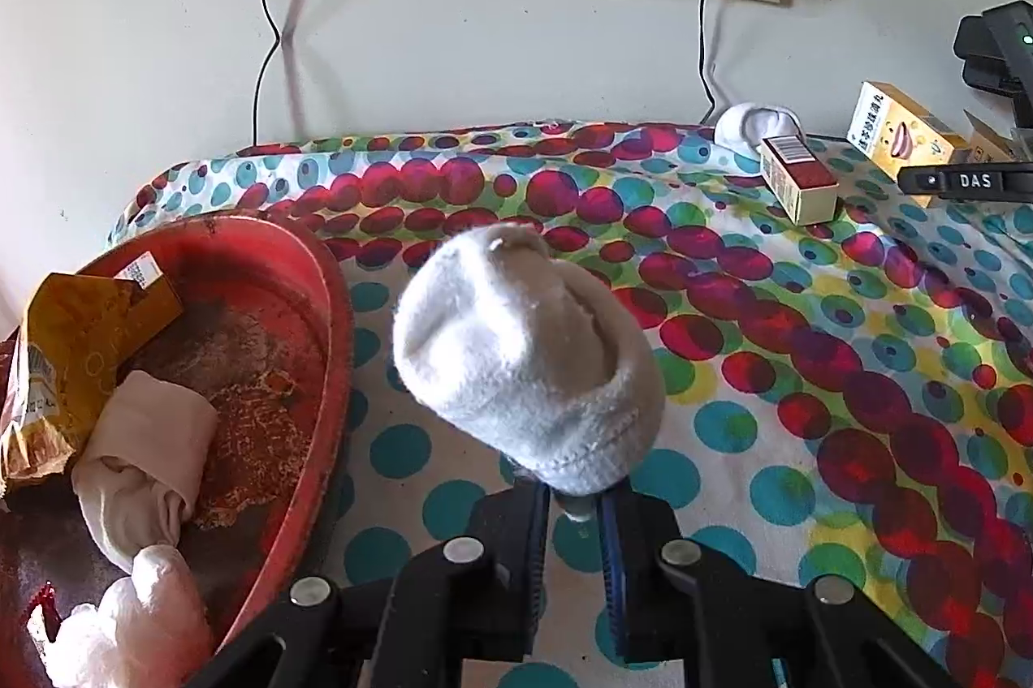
Moving the yellow box at x=894, y=135 away from the photo's centre by pulling: which side is the puller on, right or left?
[A] left
[B] right
B
Suppose a camera move to centre the yellow box at x=894, y=135 is too large. Which side of centre will the yellow box at x=894, y=135 end up on, left or right?
[A] left
[B] right
A
